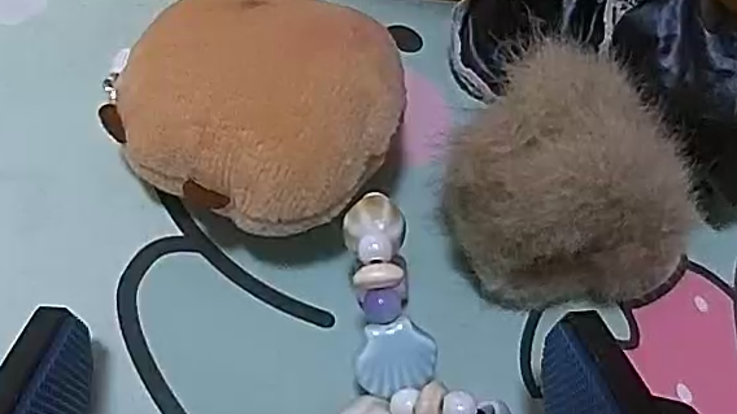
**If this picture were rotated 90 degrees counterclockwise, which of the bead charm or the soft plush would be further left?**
the soft plush

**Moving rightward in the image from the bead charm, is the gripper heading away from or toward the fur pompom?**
toward

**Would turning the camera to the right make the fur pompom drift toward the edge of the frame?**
no

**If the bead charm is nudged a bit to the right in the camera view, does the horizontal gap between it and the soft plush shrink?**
no

